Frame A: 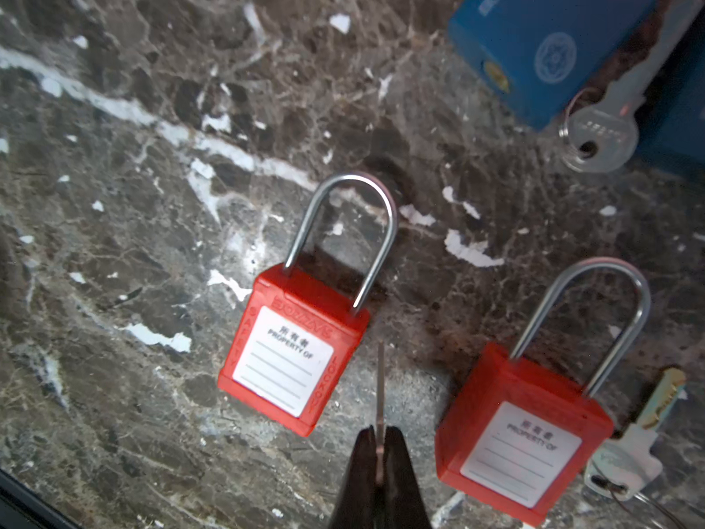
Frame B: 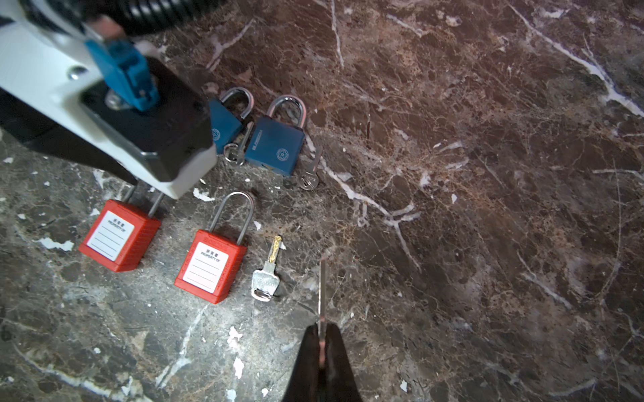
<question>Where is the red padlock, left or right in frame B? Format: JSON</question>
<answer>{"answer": "left"}</answer>
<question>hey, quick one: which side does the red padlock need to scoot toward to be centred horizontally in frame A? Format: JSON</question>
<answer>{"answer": "left"}</answer>
